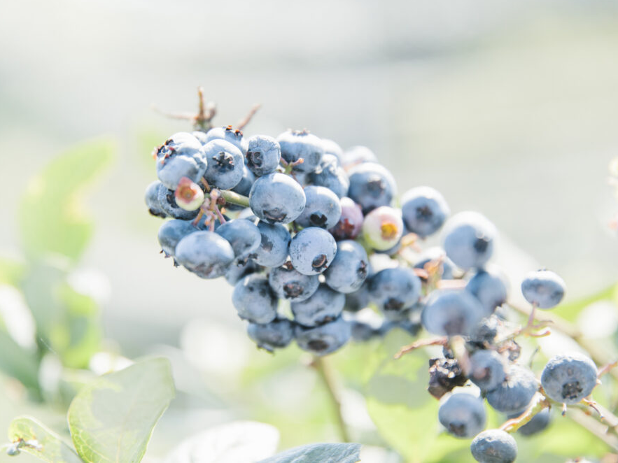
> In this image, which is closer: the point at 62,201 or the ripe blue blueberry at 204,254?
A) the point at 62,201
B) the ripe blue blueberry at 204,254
B
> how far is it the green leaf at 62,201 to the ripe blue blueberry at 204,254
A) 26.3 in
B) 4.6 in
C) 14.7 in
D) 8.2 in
B
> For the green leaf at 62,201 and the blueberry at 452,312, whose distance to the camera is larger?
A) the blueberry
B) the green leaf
B
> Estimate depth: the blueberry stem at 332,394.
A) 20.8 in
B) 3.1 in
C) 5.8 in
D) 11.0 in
D
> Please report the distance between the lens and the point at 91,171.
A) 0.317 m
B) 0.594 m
A
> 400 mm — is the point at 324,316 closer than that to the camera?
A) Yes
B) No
A
